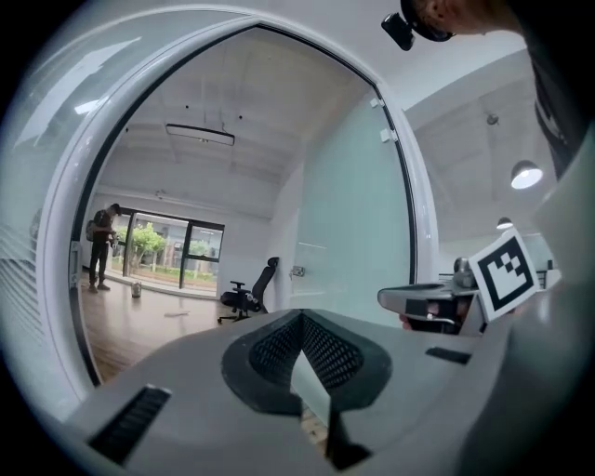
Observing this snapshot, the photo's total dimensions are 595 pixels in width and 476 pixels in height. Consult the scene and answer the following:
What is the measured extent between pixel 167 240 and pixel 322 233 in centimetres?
391.9

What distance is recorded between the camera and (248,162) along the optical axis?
3.137 metres

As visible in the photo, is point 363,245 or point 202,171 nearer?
point 363,245

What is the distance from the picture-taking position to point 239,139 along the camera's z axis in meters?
2.456

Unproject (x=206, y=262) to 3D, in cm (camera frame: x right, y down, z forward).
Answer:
(-229.9, 60.0, 313.1)

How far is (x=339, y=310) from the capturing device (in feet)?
2.278

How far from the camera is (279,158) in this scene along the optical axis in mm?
2989

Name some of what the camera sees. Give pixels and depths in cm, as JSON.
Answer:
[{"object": "door", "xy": [353, 233], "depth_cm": 71.7}]

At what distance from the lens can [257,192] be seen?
3.383m

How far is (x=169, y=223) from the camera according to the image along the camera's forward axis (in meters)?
2.838

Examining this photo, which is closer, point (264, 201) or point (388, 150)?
point (388, 150)

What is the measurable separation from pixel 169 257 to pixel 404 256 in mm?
4333

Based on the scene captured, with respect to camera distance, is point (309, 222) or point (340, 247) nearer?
point (340, 247)

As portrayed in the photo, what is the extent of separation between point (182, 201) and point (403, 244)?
361.9cm

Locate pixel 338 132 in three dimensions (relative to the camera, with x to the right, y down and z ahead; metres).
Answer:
(0.328, -0.870, 0.962)

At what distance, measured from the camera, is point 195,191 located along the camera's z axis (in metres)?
2.785

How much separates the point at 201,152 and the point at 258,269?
3257 millimetres

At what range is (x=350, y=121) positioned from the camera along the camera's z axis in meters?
0.847
